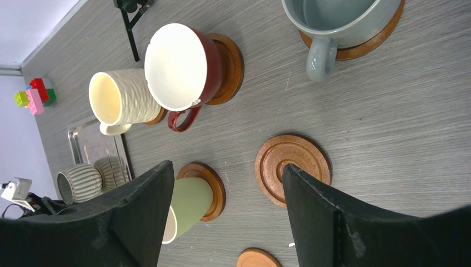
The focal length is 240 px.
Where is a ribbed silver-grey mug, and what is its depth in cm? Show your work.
Position in the image: (79, 180)
Opposite edges: (59, 191), (100, 174)
Size in the image = √((100 - 59)² + (191 - 174)²) = 44 px
True size ≈ 10.5 cm
Depth = focal length × true size / size in the image = 240 × 10.5 / 44 = 57.3 cm
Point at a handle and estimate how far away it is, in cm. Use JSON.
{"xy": [322, 50], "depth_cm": 22.0}
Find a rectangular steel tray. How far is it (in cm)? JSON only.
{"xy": [94, 146], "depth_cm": 62.4}
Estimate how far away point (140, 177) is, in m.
0.111
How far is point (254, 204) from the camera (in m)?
0.389
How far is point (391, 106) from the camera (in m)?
0.269
